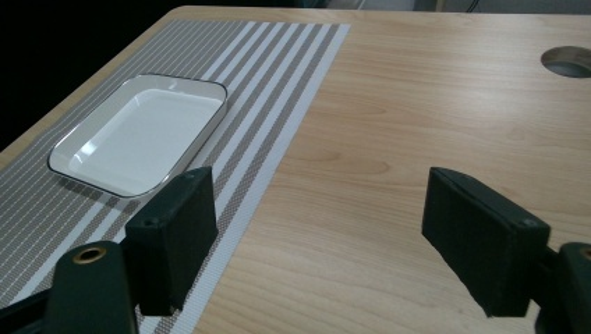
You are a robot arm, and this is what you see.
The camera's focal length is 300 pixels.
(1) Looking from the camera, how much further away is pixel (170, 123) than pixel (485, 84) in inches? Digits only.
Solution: 1.9
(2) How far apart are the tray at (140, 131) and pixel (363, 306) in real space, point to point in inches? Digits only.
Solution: 11.2
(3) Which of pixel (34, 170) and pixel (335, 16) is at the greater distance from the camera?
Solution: pixel (335, 16)
